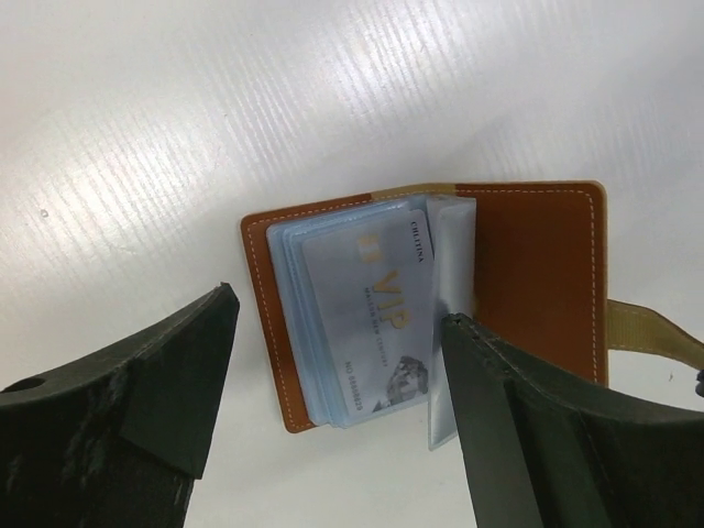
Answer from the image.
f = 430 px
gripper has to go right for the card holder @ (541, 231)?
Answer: Yes
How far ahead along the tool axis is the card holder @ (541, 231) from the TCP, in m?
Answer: The forward distance from the fingertips along the tool axis to the card holder @ (541, 231) is 0.022 metres.
